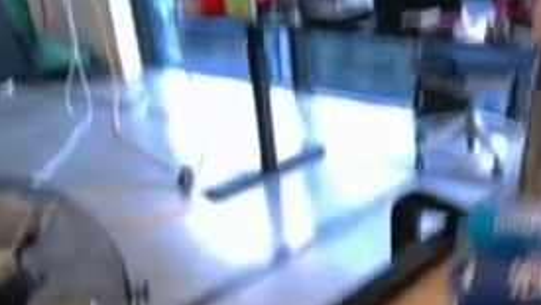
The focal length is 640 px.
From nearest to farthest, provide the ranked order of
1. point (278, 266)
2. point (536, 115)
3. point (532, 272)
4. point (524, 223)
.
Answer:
point (532, 272)
point (524, 223)
point (536, 115)
point (278, 266)

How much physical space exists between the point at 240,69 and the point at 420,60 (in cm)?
162.8

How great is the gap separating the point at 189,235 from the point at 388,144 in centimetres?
127.9

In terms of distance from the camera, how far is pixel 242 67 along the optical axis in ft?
14.416

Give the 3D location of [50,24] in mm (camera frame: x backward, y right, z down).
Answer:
(-4659, -1383, -807)

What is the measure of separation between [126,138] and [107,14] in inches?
45.75

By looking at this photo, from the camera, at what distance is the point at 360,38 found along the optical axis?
212.2 cm

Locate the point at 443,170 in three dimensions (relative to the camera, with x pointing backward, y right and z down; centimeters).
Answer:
(-296.8, 82.2, 7.8)

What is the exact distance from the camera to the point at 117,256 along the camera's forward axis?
1575mm

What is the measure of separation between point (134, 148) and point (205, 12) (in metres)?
1.242

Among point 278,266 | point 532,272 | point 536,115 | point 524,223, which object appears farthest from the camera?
point 278,266

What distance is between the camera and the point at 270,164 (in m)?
3.103

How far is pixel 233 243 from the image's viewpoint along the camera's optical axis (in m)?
2.454

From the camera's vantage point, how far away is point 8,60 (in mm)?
4320

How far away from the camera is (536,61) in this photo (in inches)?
18.59

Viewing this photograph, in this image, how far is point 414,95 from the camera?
11.214 ft

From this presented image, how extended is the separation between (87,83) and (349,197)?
2.810m

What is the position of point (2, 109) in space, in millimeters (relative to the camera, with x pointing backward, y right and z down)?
(-4506, -1636, -247)

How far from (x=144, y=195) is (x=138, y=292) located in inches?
56.06

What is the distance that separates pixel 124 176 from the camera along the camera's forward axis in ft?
10.619

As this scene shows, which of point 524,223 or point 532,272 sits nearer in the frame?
point 532,272

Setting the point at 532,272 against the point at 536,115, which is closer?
the point at 532,272
